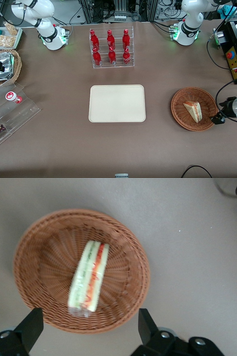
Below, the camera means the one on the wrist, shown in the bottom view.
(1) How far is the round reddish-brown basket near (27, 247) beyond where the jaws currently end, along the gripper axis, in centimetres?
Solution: Approx. 18.8 centimetres.
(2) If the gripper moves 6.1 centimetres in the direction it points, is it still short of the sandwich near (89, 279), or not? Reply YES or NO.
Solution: YES
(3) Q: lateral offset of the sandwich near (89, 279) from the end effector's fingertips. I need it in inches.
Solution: About 0.5 inches left.
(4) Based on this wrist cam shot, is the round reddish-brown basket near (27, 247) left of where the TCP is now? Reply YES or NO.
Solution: YES
